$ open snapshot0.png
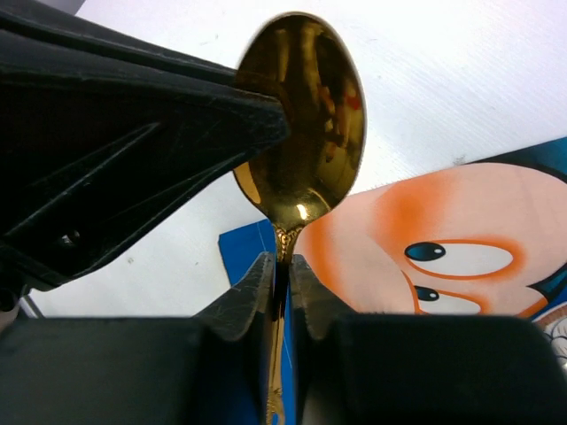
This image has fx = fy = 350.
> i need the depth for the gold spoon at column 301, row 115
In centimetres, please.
about 11 cm
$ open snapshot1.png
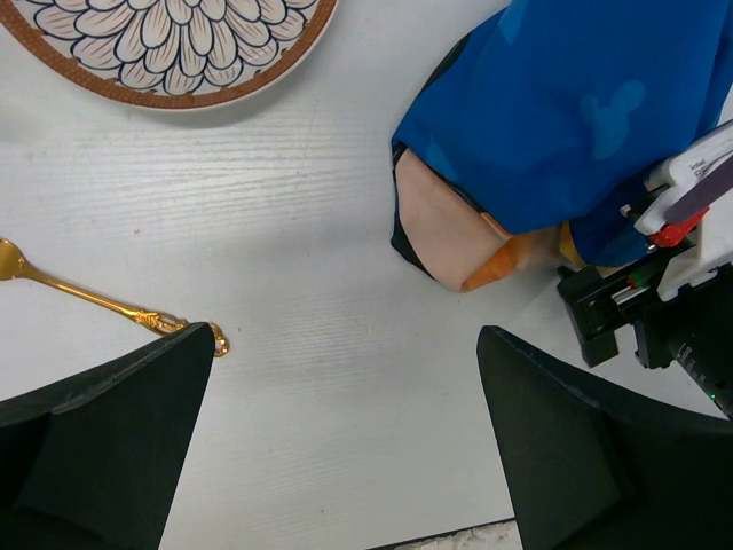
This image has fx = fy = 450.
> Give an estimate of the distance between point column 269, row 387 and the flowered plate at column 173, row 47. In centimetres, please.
about 23 cm
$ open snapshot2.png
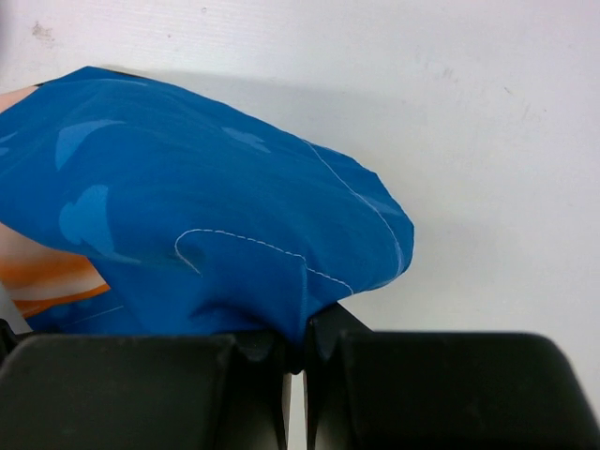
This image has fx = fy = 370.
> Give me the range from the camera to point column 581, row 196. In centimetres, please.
about 38 cm
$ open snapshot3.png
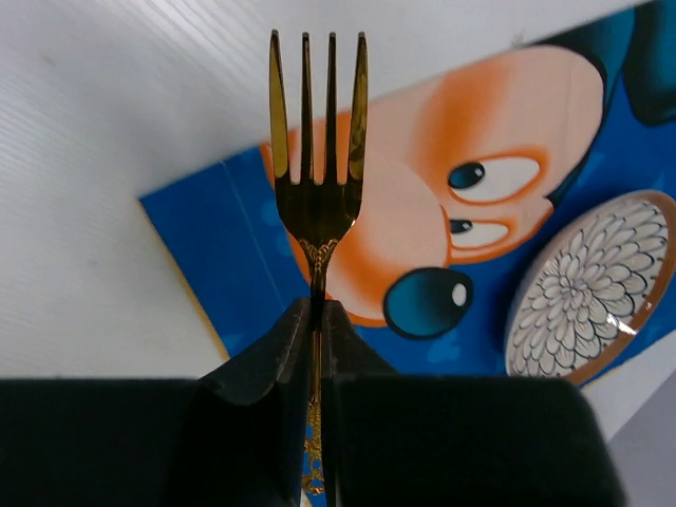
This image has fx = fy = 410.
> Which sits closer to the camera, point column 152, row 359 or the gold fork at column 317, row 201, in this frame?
the gold fork at column 317, row 201
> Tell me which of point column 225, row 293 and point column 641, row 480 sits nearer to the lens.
point column 225, row 293
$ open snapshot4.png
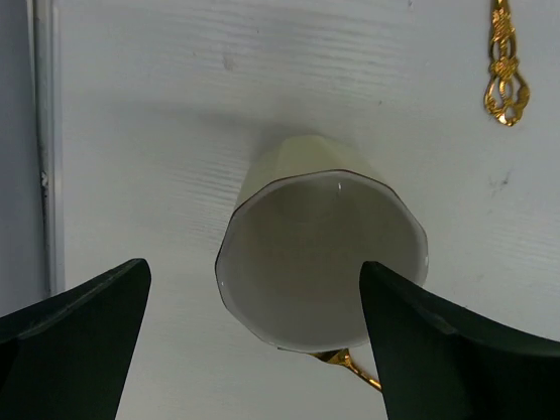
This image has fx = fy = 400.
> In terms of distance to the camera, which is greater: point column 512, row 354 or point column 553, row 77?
point column 553, row 77
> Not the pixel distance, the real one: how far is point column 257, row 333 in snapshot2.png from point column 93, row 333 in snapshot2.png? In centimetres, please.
about 31 cm
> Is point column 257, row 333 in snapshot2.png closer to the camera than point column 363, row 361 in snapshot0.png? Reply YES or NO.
NO
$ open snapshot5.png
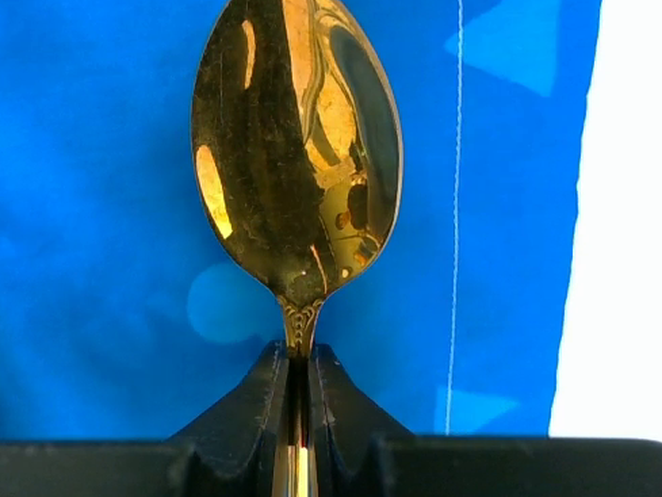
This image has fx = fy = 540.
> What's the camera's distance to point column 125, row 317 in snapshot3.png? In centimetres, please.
about 22 cm
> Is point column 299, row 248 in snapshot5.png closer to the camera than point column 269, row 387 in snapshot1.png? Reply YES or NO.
YES
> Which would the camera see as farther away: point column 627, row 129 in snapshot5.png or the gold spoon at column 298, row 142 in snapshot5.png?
point column 627, row 129 in snapshot5.png
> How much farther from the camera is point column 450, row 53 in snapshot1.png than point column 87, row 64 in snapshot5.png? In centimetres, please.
20 cm
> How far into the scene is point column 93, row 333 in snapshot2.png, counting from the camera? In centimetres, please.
about 33 cm
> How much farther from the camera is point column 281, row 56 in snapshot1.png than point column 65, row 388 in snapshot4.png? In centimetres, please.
18 cm
